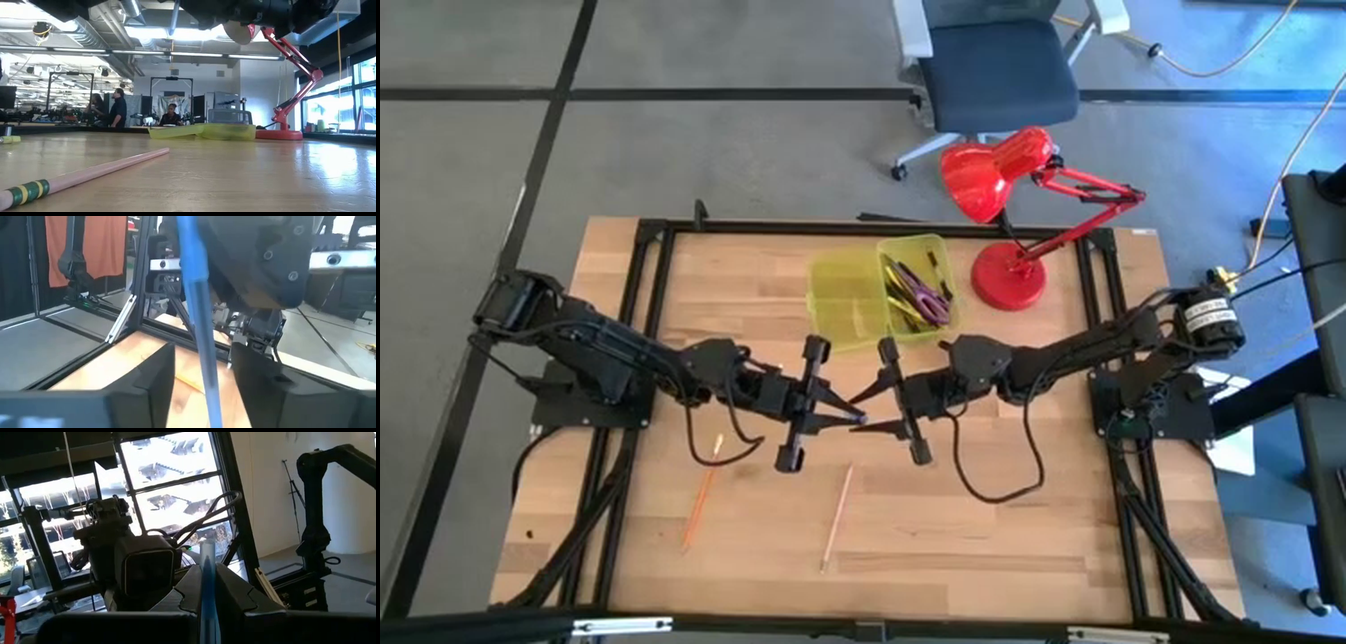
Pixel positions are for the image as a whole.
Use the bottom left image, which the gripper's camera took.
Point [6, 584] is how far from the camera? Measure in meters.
2.63
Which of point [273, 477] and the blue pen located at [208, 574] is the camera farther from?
point [273, 477]
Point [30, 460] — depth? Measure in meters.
2.45
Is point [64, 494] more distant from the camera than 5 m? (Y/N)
N
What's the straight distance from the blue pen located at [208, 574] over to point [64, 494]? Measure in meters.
3.27
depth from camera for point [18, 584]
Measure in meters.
2.39
